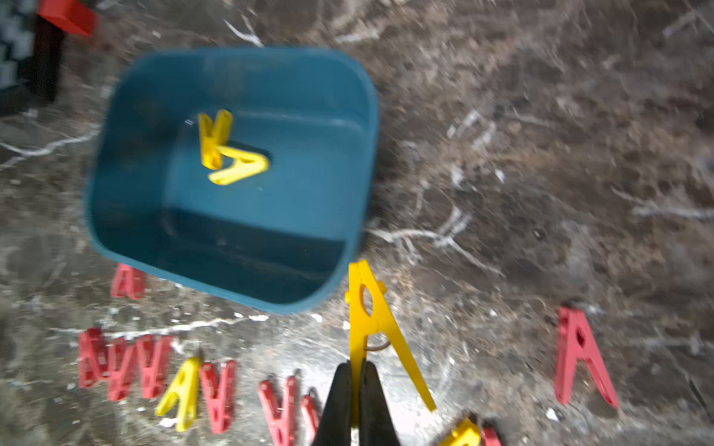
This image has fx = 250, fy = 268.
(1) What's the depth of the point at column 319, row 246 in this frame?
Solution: 22.0 cm
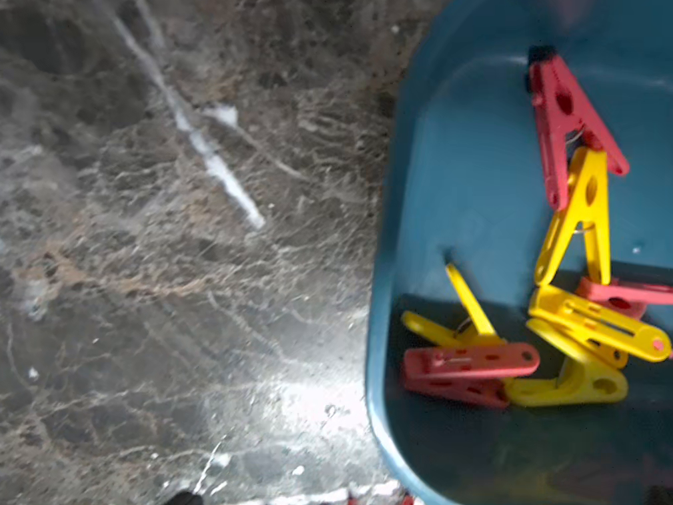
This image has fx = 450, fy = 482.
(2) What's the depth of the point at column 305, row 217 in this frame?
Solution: 19.0 cm
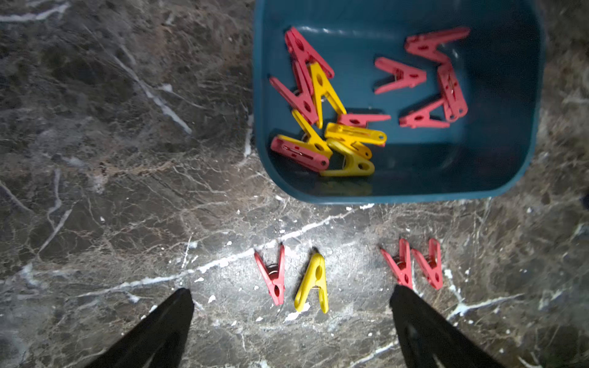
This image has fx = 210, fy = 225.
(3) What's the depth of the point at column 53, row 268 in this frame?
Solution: 18.4 cm
